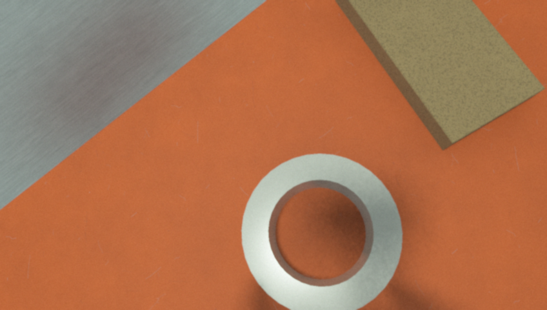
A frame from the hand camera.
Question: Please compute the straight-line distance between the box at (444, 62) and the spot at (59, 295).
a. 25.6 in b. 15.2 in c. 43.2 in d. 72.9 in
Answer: b

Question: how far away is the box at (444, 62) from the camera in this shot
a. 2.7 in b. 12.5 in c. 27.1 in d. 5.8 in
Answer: b

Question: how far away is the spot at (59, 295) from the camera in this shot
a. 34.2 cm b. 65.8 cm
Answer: a

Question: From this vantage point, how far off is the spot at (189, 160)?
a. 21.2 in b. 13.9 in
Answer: b

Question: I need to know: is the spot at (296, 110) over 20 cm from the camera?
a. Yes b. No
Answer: a

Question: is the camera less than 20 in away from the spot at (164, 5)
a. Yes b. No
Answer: b

